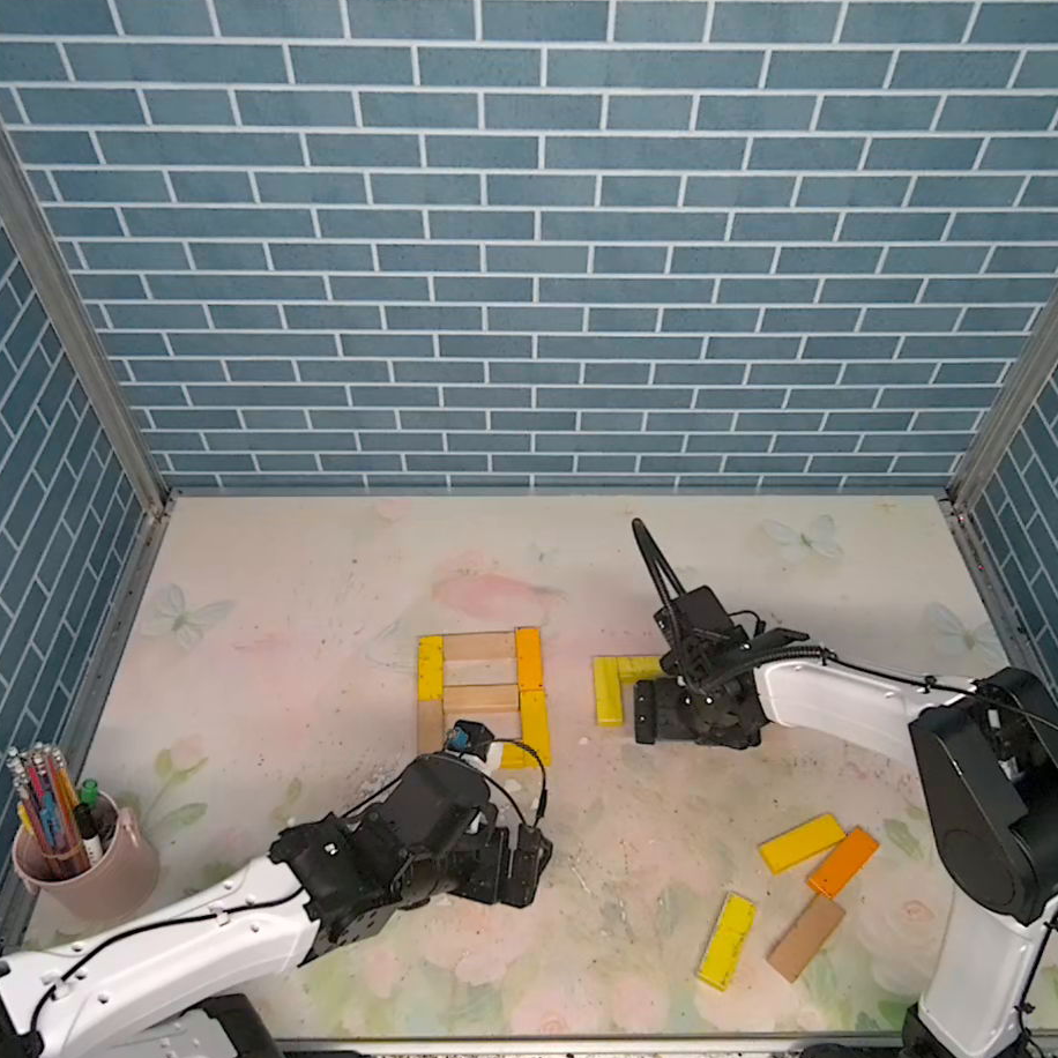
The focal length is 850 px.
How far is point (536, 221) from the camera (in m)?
0.955
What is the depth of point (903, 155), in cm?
90.1
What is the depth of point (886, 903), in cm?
87.0
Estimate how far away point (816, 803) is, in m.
0.937
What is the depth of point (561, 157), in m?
0.899
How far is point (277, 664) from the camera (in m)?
1.062
